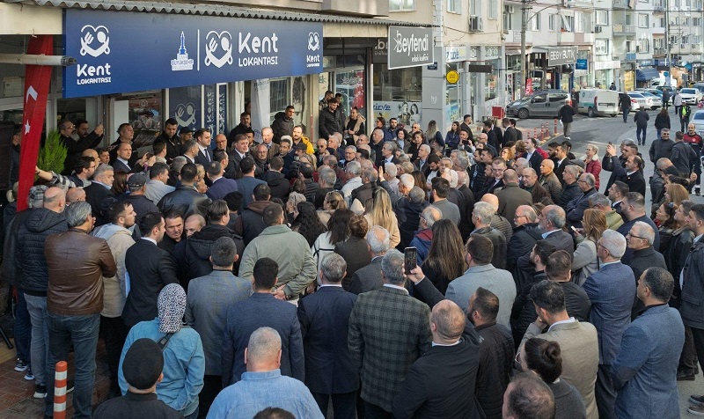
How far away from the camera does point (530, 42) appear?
177 feet

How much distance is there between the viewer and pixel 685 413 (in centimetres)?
811

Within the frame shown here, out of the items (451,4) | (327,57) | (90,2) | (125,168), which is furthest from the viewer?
(451,4)

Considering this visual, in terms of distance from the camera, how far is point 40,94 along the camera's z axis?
826 cm

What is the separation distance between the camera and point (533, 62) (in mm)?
56375

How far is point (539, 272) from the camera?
7.07 meters

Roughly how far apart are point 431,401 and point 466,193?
5921 mm

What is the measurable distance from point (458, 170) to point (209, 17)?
427 centimetres

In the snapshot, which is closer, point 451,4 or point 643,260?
point 643,260

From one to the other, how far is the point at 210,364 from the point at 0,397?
7.78 ft

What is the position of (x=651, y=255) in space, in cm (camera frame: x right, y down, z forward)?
(293, 45, 782)

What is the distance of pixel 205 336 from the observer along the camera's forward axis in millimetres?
6441

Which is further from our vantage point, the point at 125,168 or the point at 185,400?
the point at 125,168

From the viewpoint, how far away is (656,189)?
13.0 meters

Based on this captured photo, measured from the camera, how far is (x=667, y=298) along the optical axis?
632 centimetres

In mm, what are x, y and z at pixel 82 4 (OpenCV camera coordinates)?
(-2783, -2111, 8242)

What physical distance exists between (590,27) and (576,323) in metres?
66.7

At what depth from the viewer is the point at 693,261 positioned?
7926mm

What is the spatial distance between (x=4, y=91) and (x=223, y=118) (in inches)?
250

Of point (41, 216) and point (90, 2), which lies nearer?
point (41, 216)

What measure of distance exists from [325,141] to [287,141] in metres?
1.50

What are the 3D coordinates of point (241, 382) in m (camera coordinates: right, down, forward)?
(-0.66, 1.03, 4.77)

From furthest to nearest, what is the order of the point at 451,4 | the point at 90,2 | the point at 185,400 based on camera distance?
the point at 451,4
the point at 90,2
the point at 185,400
